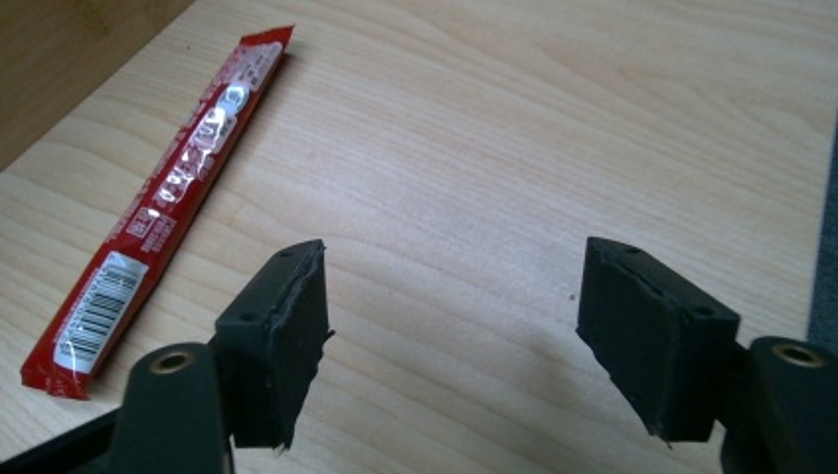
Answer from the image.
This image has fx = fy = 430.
How much is the width of the red packet near (127, 267), in cm? Reply in plain English. -> I'd put it at 1.9cm.
What is the length of the red packet near (127, 267) at its widest or tallest, whichever is longer, in cm? Reply in plain English. -> About 14.7cm, I think.
